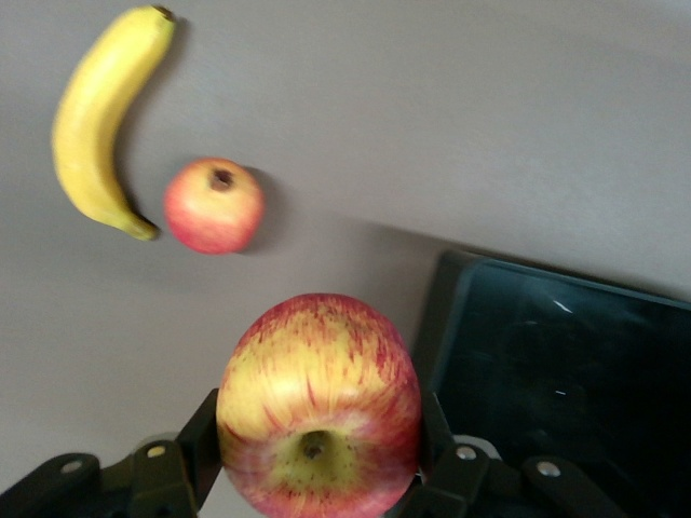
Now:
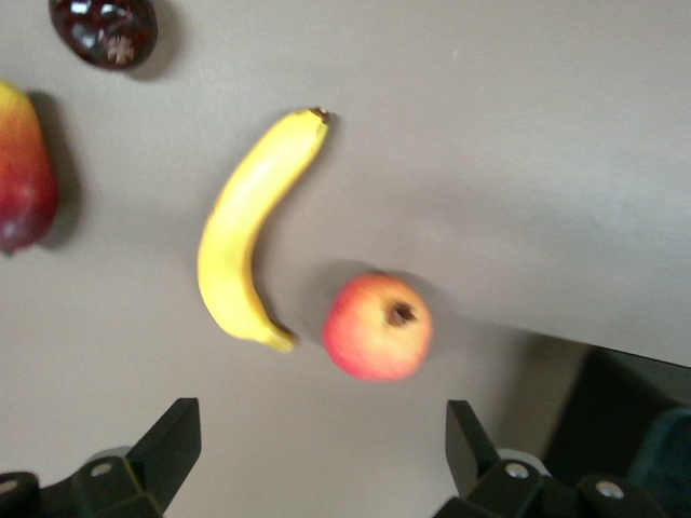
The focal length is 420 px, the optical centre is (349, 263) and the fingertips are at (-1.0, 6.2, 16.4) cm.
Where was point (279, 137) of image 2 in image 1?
[122, 28]
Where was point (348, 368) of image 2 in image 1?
[182, 235]
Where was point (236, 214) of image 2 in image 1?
[85, 96]
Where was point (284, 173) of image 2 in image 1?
[128, 60]
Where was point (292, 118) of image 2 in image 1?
[135, 12]
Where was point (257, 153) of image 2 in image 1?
[103, 42]
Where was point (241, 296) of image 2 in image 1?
[94, 177]
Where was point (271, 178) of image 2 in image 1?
[116, 64]
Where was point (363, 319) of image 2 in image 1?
[189, 185]
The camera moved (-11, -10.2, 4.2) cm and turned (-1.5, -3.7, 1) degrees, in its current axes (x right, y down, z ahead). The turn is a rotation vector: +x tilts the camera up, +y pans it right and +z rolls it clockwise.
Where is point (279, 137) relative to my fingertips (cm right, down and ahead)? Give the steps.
In image 1: (122, 28)
Lens distortion: small
Corrected for the turn = (122, 28) rotated by (1.5, 3.7, -1) degrees = (149, 25)
Shift in x = 149 - 279 = -130 px
Pixels from centre = 149 - 349 = -200 px
Depth = (focal length × move right - pixels from centre × move ahead) / shift = (420 × (-11) - (-200) × 4.2) / (-130) = (-4620 - (-840)) / (-130) = -3780 / (-130) = 29.1 cm
Right of the camera = (x - centre x) × depth / focal length = (279 - 349) × 29.1 / 420 = -4.8 cm
Down from the camera = (y - centre y) × depth / focal length = (137 - 263) × 29.1 / 420 = -8.7 cm
Offset = (right, down, depth) - fingertips = (-4.8, -8.7, 29.1) - (-1.0, 6.2, 16.4) = (-3.8, -14.9, 12.7) cm
Between the fingers? no
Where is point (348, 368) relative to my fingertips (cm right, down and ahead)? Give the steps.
In image 1: (182, 235)
Lens distortion: small
Corrected for the turn = (182, 235) rotated by (1.5, 3.7, -1) degrees = (212, 227)
Shift in y = 227 - 368 = -141 px
Pixels from centre = 227 - 263 = -36 px
Depth = (focal length × move down - pixels from centre × move ahead) / shift = (420 × (-10.2) - (-36) × 4.2) / (-141) = (-4284 - (-151.2)) / (-141) = -4132.8 / (-141) = 29.3 cm
Right of the camera = (x - centre x) × depth / focal length = (348 - 349) × 29.3 / 420 = -0.1 cm
Down from the camera = (y - centre y) × depth / focal length = (368 - 263) × 29.3 / 420 = 7.3 cm
Offset = (right, down, depth) - fingertips = (-0.1, 7.3, 29.3) - (-1.0, 6.2, 16.4) = (0.9, 1.1, 12.9) cm
Between the fingers? no
